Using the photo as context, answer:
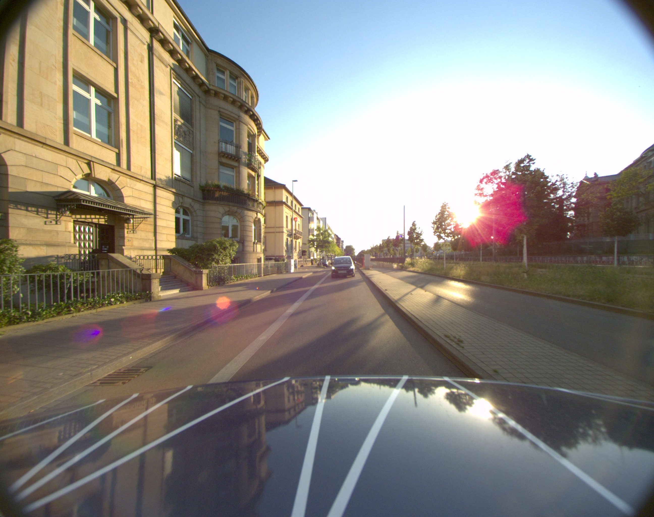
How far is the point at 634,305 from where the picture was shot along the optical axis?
6007 millimetres

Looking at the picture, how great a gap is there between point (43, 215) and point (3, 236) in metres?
1.16

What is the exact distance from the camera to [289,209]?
3755 cm

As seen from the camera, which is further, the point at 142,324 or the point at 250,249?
the point at 250,249

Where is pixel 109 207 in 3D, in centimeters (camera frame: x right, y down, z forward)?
(-867, -210, 909)

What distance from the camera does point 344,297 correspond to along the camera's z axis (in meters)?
9.52

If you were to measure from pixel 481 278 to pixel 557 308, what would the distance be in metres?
6.32

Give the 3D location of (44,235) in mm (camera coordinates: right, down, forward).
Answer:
(-9688, -877, 7837)

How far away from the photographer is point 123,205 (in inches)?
416

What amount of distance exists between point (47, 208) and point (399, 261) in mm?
32197

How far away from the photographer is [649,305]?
603 centimetres

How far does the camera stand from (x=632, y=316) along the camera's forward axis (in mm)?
5231

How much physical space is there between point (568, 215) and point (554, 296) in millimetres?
48272

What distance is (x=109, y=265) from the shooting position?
7782 mm

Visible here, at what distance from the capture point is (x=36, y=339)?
4.53 m

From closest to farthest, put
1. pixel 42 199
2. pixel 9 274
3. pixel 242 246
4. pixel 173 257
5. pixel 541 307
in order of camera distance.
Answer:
pixel 9 274, pixel 541 307, pixel 42 199, pixel 173 257, pixel 242 246

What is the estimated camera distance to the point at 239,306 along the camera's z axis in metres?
8.04

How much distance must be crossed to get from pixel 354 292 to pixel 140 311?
25.7 feet

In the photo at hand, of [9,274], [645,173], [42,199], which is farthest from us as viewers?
[645,173]

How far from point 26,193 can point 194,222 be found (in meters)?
8.07

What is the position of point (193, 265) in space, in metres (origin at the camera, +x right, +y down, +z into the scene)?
(-6.58, 0.22, 11.26)

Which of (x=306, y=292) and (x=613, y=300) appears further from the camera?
(x=306, y=292)

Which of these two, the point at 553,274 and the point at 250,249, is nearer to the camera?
the point at 553,274
